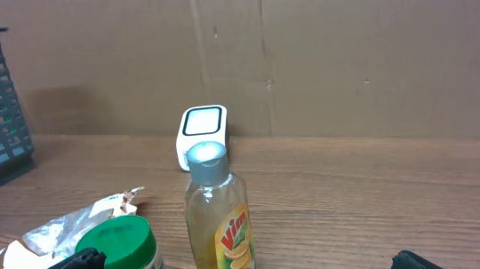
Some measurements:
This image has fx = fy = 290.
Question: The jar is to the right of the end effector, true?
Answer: no

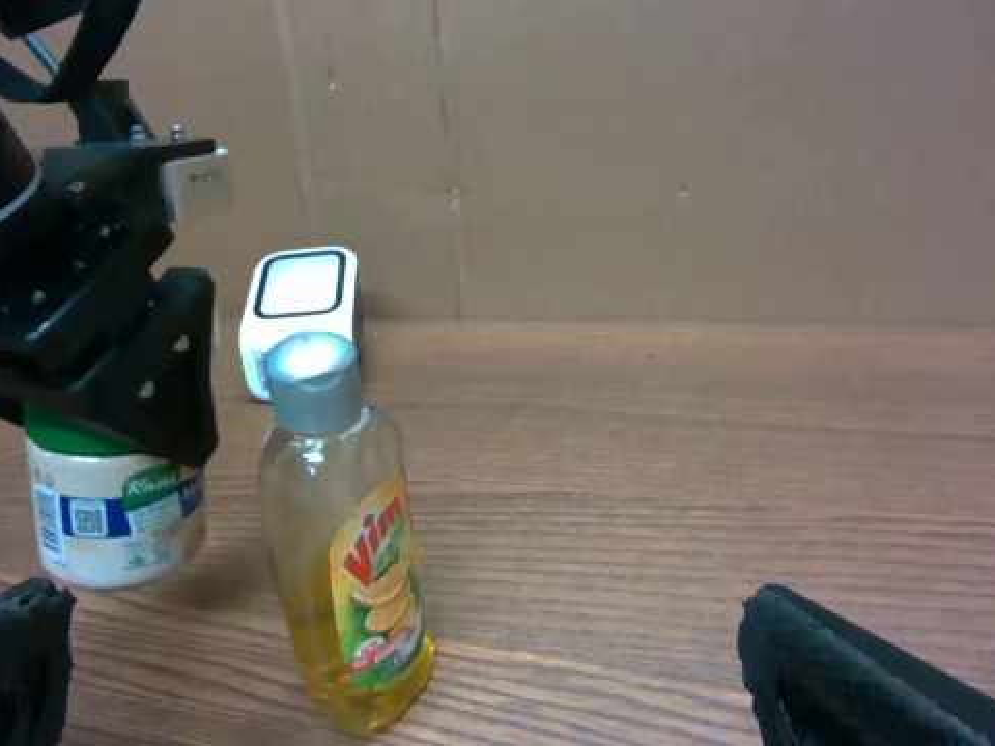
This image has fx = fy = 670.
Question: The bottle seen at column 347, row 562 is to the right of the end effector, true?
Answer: no

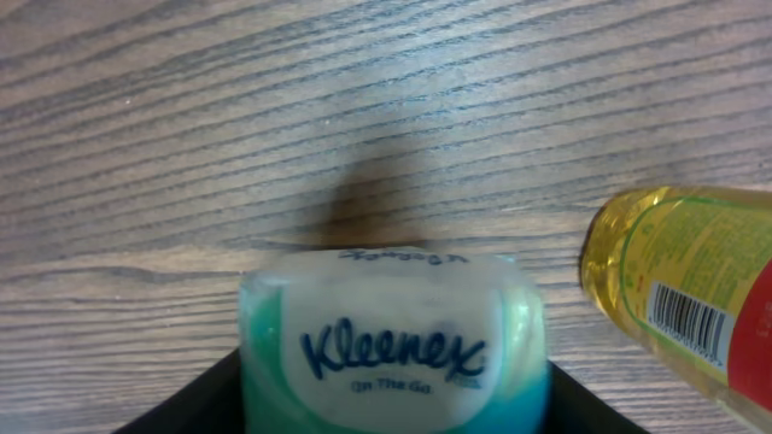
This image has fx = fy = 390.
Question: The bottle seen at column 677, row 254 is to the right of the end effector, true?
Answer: yes

